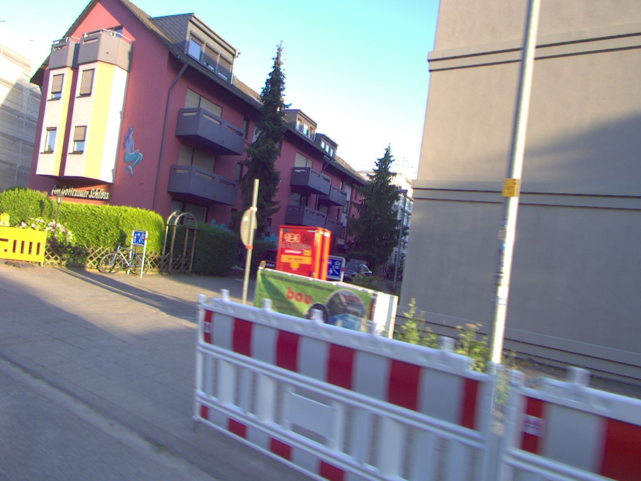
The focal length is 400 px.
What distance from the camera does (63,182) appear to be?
2198 cm

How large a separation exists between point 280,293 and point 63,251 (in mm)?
10871

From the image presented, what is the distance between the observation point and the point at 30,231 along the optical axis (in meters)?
12.5

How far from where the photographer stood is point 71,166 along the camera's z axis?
768 inches

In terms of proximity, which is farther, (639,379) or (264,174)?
(264,174)

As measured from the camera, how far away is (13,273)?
1020 cm

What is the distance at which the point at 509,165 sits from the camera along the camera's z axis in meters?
4.64

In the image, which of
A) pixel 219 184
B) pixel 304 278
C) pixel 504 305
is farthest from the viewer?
pixel 219 184

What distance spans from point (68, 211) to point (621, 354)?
17696 mm

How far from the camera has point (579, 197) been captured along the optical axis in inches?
304

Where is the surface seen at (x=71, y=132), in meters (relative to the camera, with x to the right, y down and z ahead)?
(-12.64, -5.25, 19.72)

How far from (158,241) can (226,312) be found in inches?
302

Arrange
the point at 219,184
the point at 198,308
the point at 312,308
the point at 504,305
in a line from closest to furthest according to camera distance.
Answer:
the point at 504,305 < the point at 312,308 < the point at 198,308 < the point at 219,184

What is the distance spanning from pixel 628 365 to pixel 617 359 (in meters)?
0.20

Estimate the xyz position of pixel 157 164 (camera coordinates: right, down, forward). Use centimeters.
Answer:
(-791, -352, 1890)

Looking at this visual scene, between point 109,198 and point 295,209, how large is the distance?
1291 cm

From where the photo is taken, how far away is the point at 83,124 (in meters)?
19.4

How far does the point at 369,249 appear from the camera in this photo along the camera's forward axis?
3667cm

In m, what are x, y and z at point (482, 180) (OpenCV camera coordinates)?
(3.45, -1.22, 8.62)

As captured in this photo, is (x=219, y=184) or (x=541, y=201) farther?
(x=219, y=184)

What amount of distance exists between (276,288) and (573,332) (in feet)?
18.9

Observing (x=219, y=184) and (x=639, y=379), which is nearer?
(x=639, y=379)

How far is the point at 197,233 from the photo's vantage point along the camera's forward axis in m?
16.2
